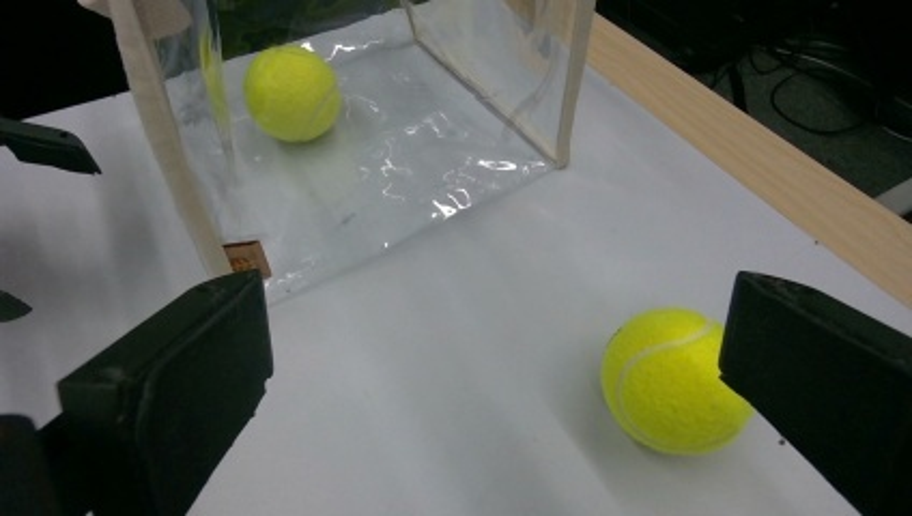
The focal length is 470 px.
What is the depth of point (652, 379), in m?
0.198
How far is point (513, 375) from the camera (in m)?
0.255
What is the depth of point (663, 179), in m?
0.338
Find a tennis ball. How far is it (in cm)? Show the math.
Pixel: (678, 411)
Opposite edges: (645, 312), (696, 453)
Apparent span = √((696 − 645)² + (453 − 312)²) = 150 px
True span ≈ 6.3 cm
Distance = focal length × true span ÷ apparent span = 470 × 6.3 ÷ 150 = 19.7 cm
